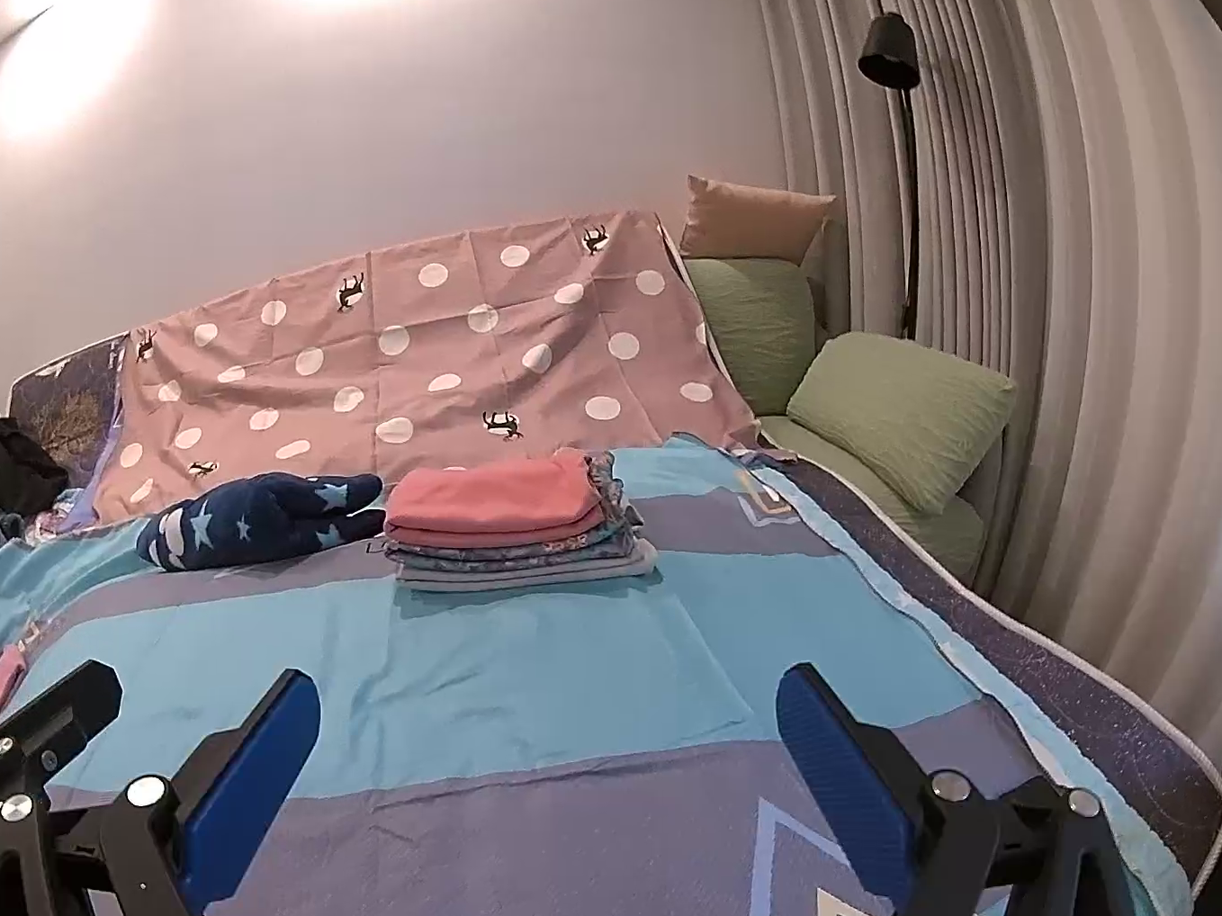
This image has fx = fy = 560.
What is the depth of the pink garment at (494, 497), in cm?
48.7
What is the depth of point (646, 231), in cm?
124.9
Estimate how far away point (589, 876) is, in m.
0.22
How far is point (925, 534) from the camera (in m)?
0.77
